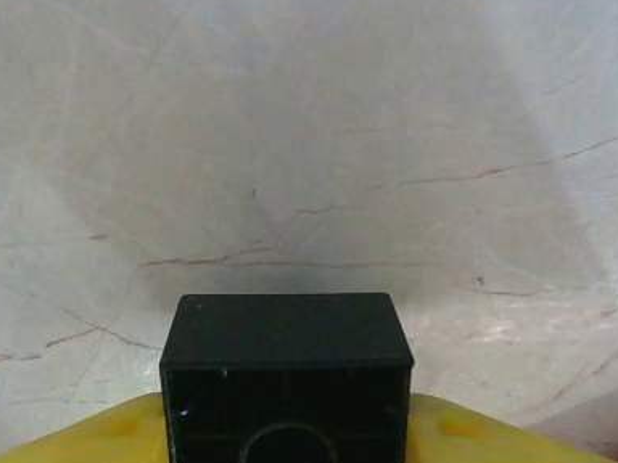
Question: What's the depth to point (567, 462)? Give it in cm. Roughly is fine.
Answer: 7 cm

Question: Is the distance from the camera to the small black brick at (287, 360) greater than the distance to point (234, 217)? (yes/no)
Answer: no

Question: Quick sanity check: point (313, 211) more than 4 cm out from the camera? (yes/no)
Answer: yes

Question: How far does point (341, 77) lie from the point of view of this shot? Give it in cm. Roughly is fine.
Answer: 10 cm

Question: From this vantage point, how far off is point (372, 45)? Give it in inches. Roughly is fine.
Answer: 4 in

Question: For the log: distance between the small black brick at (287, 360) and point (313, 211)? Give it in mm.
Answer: 34 mm

